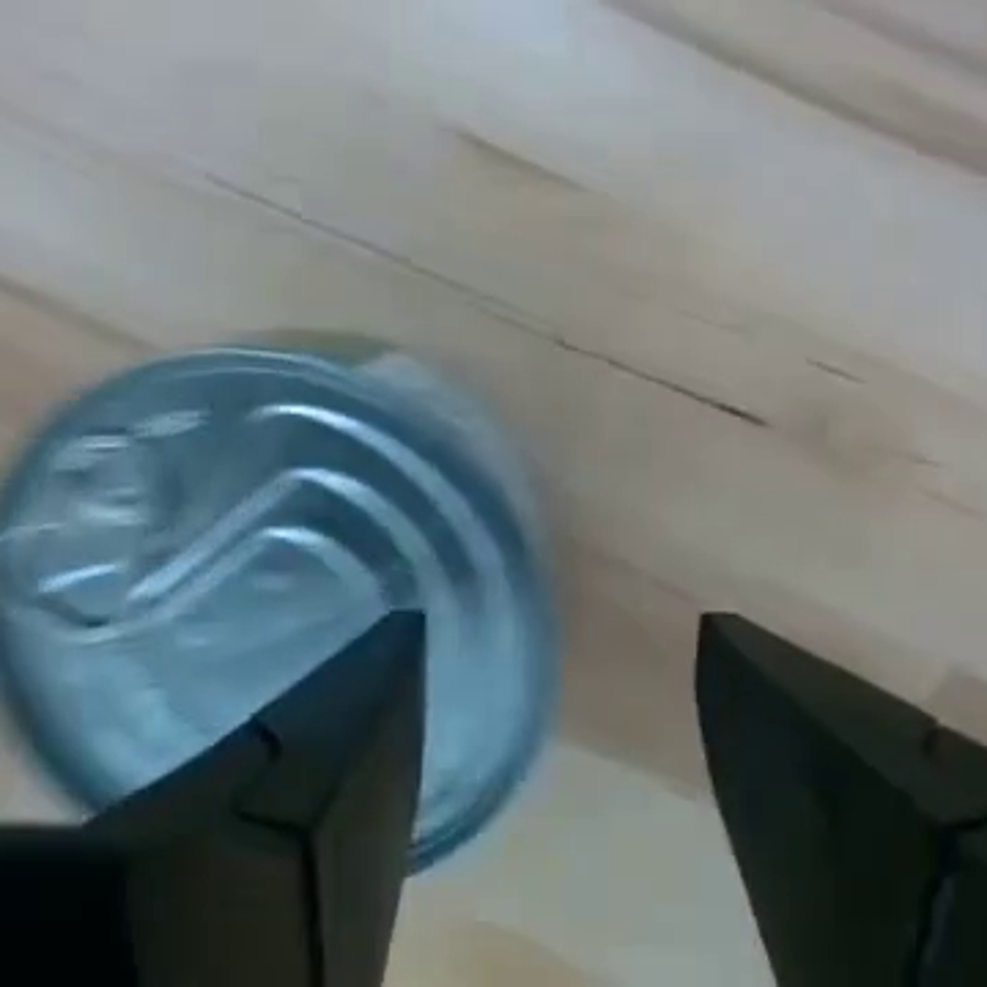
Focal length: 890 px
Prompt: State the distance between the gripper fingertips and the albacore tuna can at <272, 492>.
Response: About 0.052 m

